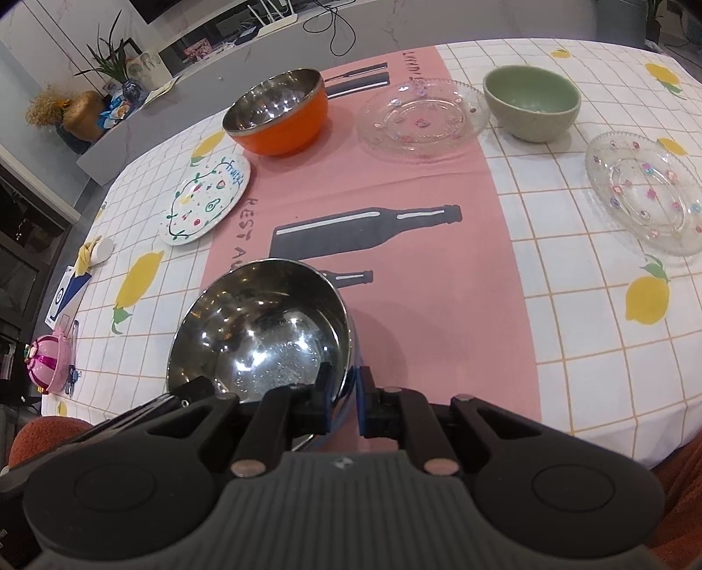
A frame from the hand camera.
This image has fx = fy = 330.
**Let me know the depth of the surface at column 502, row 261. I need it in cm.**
I'd say 22.2 centimeters.

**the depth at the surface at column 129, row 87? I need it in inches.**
48.9 inches from the camera.

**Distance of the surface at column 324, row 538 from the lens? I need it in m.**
0.039 meters from the camera.

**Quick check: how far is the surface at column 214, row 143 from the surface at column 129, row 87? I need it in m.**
Best guess: 1.564 meters.

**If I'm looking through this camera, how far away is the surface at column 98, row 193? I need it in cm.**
Depth: 178.5 centimeters.

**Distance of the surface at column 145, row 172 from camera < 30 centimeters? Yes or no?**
No

